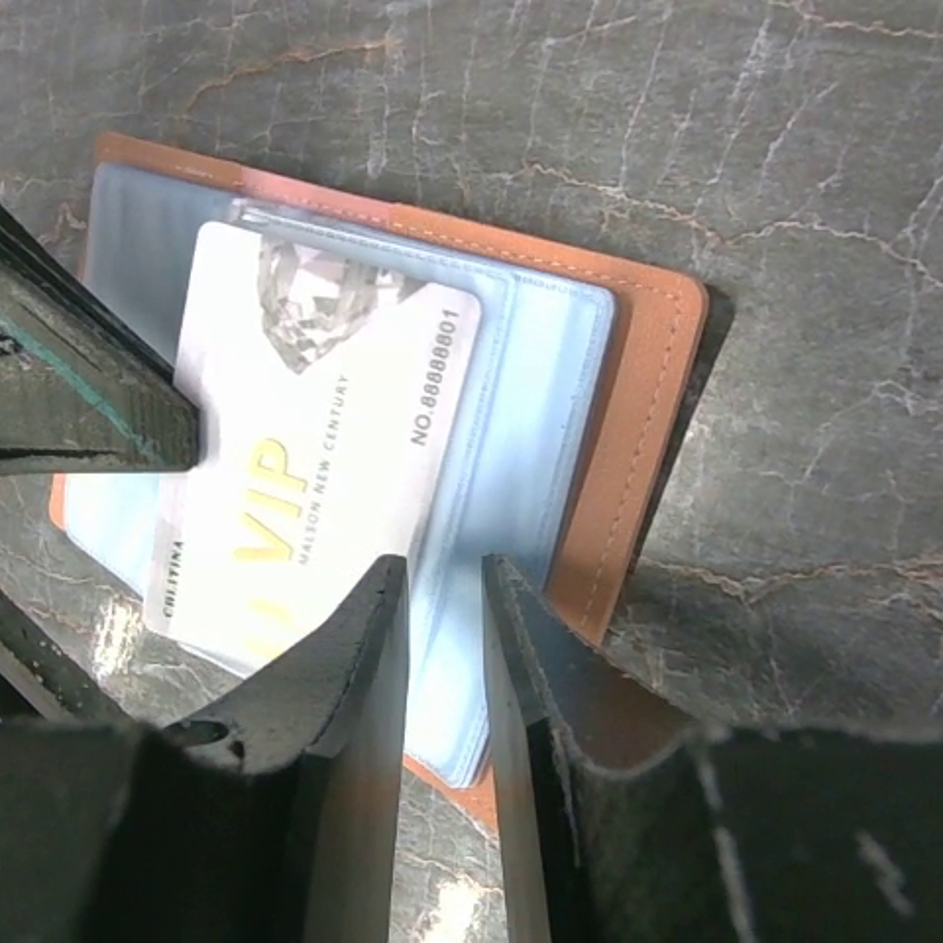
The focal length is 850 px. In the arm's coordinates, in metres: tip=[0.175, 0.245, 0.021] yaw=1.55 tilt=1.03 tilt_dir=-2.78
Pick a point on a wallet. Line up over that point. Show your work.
Wallet: at (657, 295)
Going straight down, the gripper lands at: (461, 570)
Offset right in the picture: about 0.036 m
Offset up in the picture: about 0.046 m
Picture right, in the arm's axes = (cos(yaw), sin(yaw)) = (cos(1.55), sin(1.55)) = (0.021, 1.000)
Picture up, in the arm's axes = (-sin(yaw), cos(yaw)) = (-1.000, 0.021)
Move = offset right * picture right + offset up * picture up = 0.036 * (0.021, 1.000) + 0.046 * (-1.000, 0.021) = (-0.045, 0.037) m
Goal = tip + move = (0.175, 0.245) + (-0.045, 0.037) = (0.130, 0.282) m
Distance to move = sqrt((-0.045)^2 + 0.037^2) = 0.058 m
Lined up before the move (within 0.02 m)? 0.058 >= 0.02, so no
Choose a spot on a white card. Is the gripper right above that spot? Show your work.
White card: at (321, 362)
Going straight down, the gripper lands at: (461, 570)
Offset right in the picture: about -0.022 m
Offset up in the picture: about 0.039 m
Picture right, in the arm's axes = (cos(yaw), sin(yaw)) = (cos(1.55), sin(1.55)) = (0.021, 1.000)
Picture up, in the arm's axes = (-sin(yaw), cos(yaw)) = (-1.000, 0.021)
Move = offset right * picture right + offset up * picture up = -0.022 * (0.021, 1.000) + 0.039 * (-1.000, 0.021) = (-0.039, -0.021) m
Goal = tip + move = (0.175, 0.245) + (-0.039, -0.021) = (0.136, 0.224) m
Distance to move = sqrt((-0.039)^2 + (-0.021)^2) = 0.044 m
Lined up (within 0.02 m)? 0.044 >= 0.02, so no
